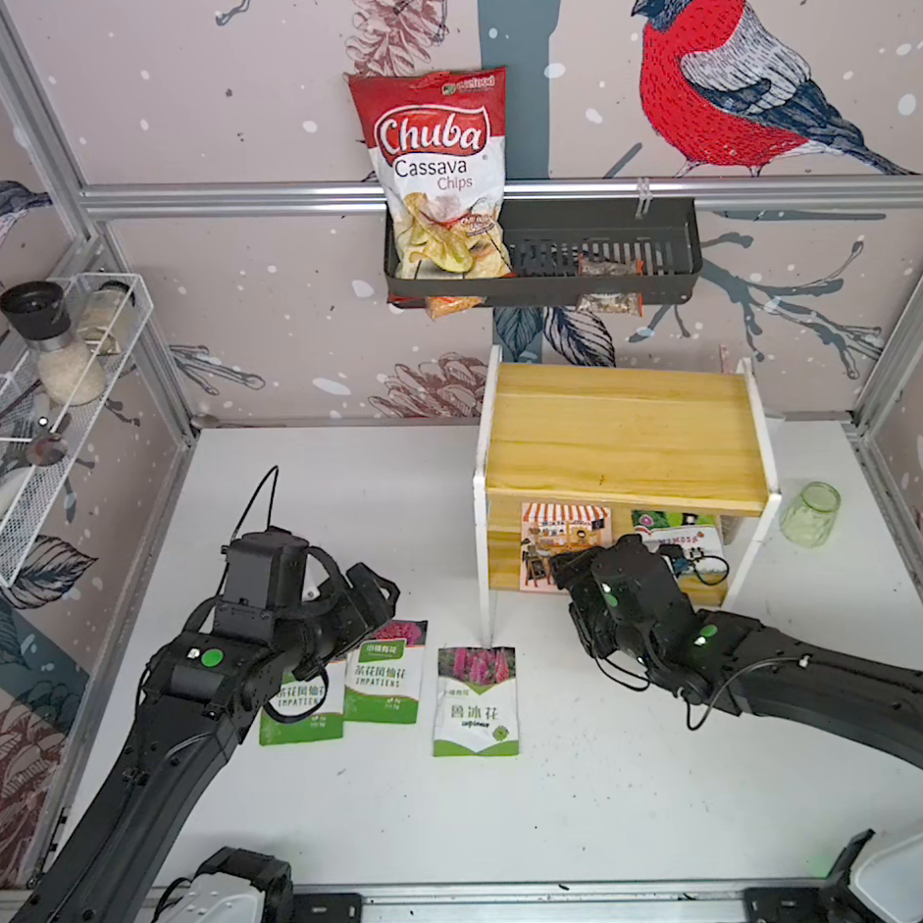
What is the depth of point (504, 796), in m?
0.842
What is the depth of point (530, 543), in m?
0.876
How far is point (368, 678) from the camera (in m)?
0.931
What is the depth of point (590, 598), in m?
0.769
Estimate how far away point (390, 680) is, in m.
0.931
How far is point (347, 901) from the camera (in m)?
0.762
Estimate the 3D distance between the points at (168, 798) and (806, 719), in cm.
46.7
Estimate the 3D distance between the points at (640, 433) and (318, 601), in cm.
37.7
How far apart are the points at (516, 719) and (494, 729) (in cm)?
3.1
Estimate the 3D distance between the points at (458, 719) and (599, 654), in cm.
21.8
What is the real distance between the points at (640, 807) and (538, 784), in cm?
12.2
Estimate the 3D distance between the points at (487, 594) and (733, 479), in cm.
31.2
